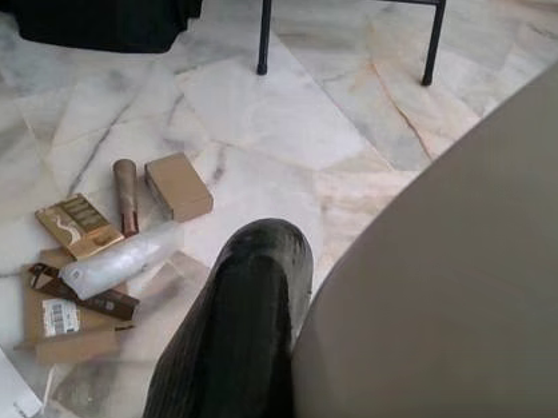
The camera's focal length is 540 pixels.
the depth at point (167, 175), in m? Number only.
0.961
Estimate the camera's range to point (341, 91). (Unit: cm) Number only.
124.0
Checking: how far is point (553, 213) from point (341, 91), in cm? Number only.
121.0
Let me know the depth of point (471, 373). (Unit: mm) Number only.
64
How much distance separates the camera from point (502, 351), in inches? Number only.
2.5
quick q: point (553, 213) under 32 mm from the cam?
no
